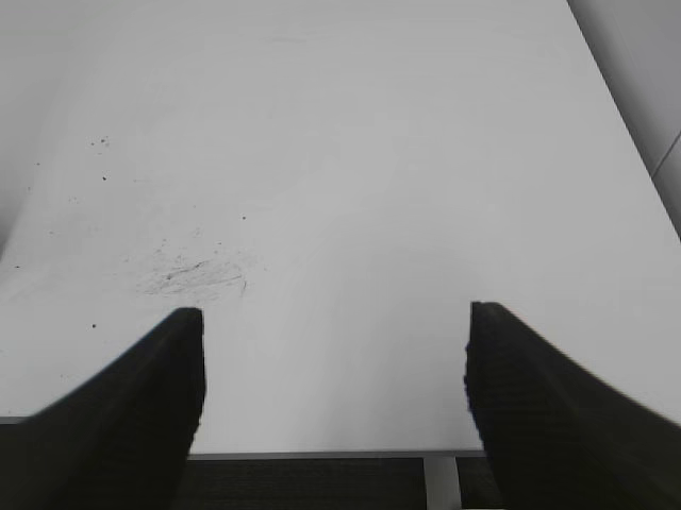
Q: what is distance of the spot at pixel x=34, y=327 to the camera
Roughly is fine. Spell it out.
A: Thirty-nine centimetres
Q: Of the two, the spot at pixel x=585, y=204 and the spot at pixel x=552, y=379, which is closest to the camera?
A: The spot at pixel x=552, y=379
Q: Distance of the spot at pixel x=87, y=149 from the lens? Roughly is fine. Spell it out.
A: Fifty centimetres
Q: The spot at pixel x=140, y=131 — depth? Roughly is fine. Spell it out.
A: Fifty-one centimetres
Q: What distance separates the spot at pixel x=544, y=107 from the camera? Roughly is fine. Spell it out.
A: Fifty-one centimetres
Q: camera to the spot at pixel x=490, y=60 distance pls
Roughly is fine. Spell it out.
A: Fifty-six centimetres
